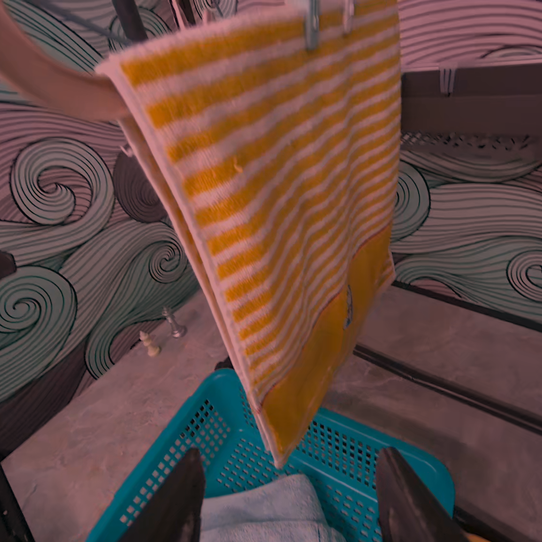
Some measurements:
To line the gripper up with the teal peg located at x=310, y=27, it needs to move 0.014m to the right.
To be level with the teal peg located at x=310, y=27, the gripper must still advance 0.186m.
